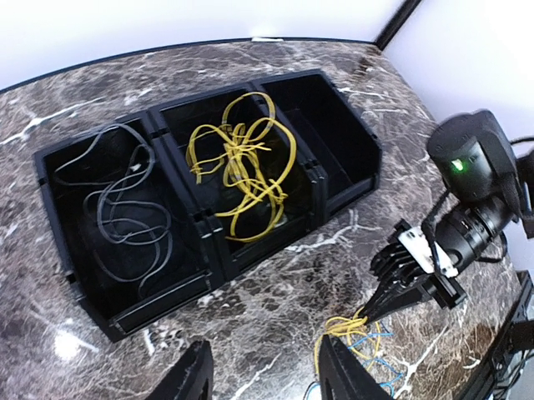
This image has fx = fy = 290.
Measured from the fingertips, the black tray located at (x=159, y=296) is 159 millimetres away.
